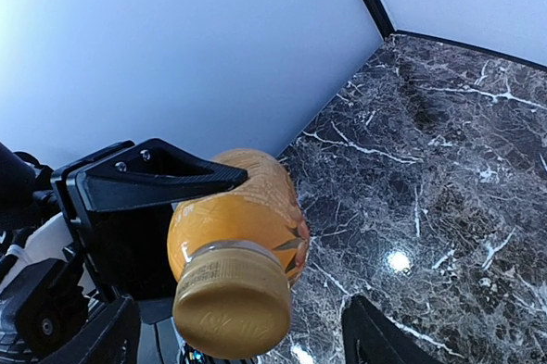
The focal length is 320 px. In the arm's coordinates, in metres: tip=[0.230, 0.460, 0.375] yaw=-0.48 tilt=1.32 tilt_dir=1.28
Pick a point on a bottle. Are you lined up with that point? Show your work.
Bottle: at (238, 240)
Where the gripper would land if lowered straight down: (242, 314)
Error right in the image ~ 0.001 m
Error up in the image ~ 0.026 m
Image right, in the arm's axes = (cos(yaw), sin(yaw)) = (cos(-0.48), sin(-0.48)) = (0.887, -0.462)
Image up, in the arm's axes = (-sin(yaw), cos(yaw)) = (0.462, 0.887)
Move = error right * image right + error up * image up = 0.001 * (0.887, -0.462) + 0.026 * (0.462, 0.887) = (0.013, 0.023) m
Goal = tip + move = (0.230, 0.460) + (0.013, 0.023) = (0.243, 0.483) m
Distance to move = sqrt(0.013**2 + 0.023**2) = 0.026 m
Lined up (within 0.02 m)? 0.026 >= 0.02, so no
